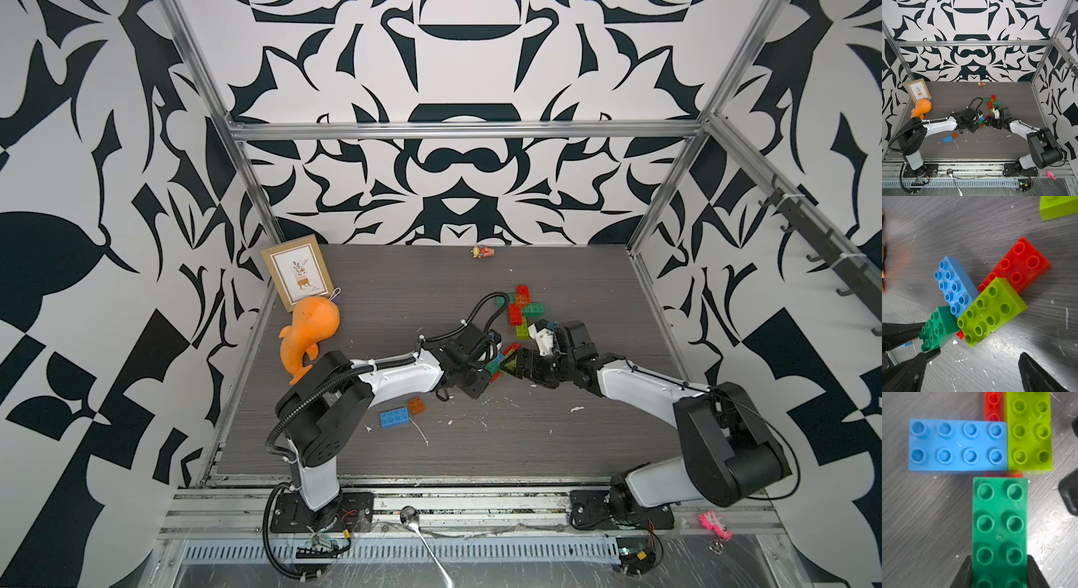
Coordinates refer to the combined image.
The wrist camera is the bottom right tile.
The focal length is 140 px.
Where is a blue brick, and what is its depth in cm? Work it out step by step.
Position in the image: (957, 445)
Edge pixels: (909, 444), (1007, 447)
Size in pixels = √((1007 - 909)² + (447 - 444)²) = 98 px
Real size ≈ 6.1 cm
Distance = focal length × real size / size in pixels = 140 × 6.1 / 98 = 8.7 cm
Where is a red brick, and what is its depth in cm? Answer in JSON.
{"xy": [993, 393], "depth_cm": 11.1}
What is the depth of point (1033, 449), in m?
0.090
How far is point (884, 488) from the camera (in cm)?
12.0
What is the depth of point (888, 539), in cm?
11.8
